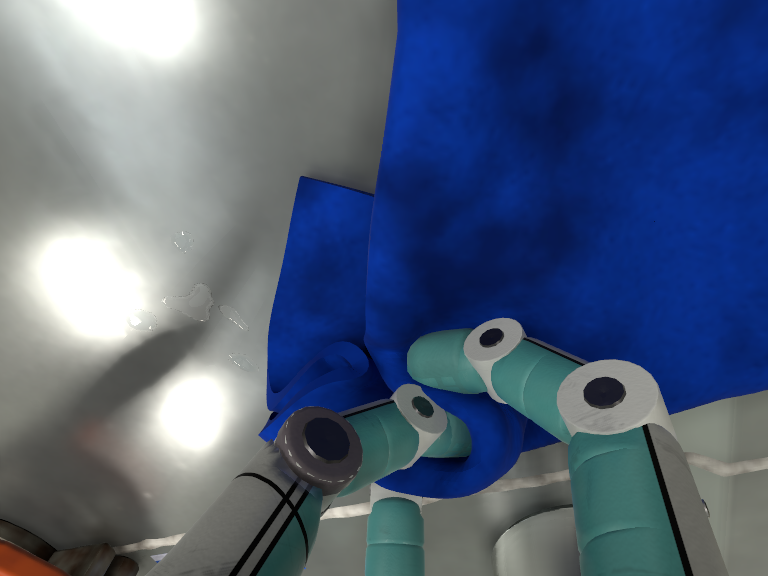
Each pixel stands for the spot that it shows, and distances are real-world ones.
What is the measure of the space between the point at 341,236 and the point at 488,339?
0.04 meters

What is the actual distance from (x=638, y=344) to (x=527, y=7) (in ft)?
0.23

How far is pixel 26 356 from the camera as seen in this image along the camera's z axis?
0.429 feet

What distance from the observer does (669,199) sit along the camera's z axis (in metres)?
0.09

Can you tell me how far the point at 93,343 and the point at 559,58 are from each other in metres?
0.14

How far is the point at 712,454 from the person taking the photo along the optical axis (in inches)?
5.17

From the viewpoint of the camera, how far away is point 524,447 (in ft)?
0.38

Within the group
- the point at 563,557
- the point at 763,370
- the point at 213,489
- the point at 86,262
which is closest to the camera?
the point at 763,370

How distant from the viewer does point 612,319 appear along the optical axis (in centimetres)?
9.0

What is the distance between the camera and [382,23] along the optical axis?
0.08 metres

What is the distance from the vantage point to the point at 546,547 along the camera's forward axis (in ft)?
0.46

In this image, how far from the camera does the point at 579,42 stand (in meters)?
0.07

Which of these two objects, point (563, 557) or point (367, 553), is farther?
point (563, 557)

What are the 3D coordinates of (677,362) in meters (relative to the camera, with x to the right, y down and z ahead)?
(0.064, 0.016, 0.094)

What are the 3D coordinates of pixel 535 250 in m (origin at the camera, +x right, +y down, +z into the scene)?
(0.031, -0.008, 0.087)

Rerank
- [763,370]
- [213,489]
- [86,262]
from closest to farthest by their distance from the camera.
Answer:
1. [763,370]
2. [86,262]
3. [213,489]

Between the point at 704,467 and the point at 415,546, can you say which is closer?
the point at 415,546

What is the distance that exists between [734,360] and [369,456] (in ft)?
0.27

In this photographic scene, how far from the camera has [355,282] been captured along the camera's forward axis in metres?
0.10

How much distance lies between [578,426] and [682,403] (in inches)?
2.05

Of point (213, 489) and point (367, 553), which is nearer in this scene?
point (367, 553)

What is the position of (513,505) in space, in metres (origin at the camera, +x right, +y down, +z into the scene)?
(0.047, 0.079, 0.154)

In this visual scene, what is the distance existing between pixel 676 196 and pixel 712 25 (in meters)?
0.03
